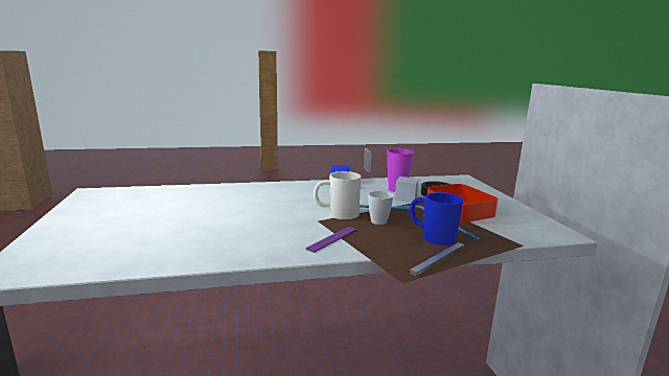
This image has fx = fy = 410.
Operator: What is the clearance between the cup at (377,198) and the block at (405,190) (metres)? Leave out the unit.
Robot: 0.13
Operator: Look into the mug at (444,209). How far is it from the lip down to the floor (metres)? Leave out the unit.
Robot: 0.08
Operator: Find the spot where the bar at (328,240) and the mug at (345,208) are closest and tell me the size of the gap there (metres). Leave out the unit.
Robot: 0.05
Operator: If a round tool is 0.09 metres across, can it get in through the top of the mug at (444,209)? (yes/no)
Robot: no
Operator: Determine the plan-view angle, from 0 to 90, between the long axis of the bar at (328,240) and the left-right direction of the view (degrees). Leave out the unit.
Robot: 52
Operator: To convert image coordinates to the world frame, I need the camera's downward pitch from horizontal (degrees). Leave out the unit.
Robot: 18
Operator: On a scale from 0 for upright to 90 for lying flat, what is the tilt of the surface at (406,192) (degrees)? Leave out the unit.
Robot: 0
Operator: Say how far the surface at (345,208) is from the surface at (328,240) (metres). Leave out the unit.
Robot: 0.13
